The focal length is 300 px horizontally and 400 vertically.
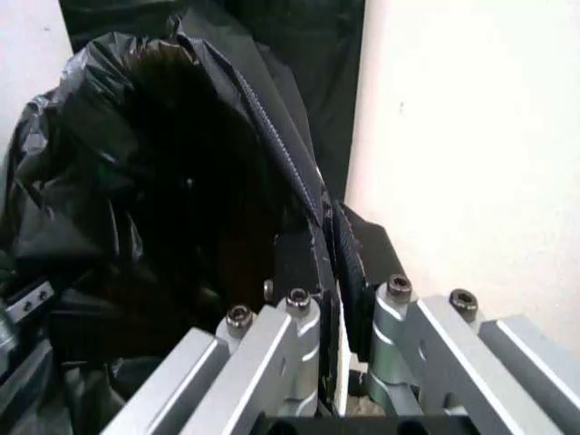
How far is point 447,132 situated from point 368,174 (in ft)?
0.324

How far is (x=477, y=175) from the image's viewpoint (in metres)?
0.360

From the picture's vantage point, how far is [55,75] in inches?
17.14

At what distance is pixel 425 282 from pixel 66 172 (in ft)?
1.456

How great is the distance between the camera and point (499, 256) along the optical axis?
39.7 cm

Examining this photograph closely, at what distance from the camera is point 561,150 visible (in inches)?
12.86

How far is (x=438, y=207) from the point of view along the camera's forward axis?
1.274ft

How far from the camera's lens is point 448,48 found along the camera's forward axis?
12.26 inches

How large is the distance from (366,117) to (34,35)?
0.467 metres

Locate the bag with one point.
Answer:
(181, 180)

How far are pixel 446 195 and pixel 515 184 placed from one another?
0.076m

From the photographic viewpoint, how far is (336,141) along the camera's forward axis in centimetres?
35.7

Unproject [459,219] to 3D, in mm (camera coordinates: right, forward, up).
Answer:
(232, 389, 0)

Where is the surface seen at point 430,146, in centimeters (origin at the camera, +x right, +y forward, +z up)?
(17.7, 35.8, 6.7)

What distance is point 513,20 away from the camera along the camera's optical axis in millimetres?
288
